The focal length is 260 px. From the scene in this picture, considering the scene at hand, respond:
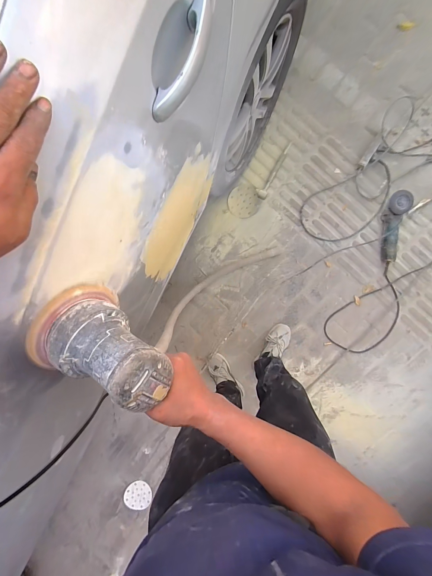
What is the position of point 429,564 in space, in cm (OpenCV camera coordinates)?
(19.5, 25.3, 24.3)

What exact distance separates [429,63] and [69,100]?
156.1cm

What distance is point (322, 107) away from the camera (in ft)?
3.809

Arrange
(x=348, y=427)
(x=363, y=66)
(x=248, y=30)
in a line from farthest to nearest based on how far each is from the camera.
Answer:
(x=348, y=427) → (x=363, y=66) → (x=248, y=30)

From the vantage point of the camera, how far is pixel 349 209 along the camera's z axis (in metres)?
1.221

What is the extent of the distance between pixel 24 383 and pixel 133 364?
0.214 meters

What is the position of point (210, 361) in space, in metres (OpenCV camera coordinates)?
(-0.027, 0.368, 1.319)

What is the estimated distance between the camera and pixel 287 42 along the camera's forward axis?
2.768 ft

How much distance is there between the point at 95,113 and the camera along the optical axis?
0.962 ft

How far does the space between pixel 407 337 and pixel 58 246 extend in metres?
1.487

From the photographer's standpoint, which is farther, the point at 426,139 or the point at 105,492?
the point at 105,492

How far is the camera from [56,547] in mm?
1395

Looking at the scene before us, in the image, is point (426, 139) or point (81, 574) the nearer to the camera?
point (426, 139)

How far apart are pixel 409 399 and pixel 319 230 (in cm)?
95.1

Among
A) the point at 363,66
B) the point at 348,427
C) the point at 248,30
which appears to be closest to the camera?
the point at 248,30

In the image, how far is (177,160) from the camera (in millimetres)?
462

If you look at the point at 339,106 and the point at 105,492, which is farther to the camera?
the point at 105,492

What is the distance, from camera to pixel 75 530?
1.386 metres

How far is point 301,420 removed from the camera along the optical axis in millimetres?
665

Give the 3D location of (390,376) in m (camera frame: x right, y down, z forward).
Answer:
(0.846, 0.432, 1.287)

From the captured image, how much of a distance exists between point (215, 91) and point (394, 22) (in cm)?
129.5

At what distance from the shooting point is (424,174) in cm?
116.2

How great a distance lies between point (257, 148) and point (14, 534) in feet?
5.302
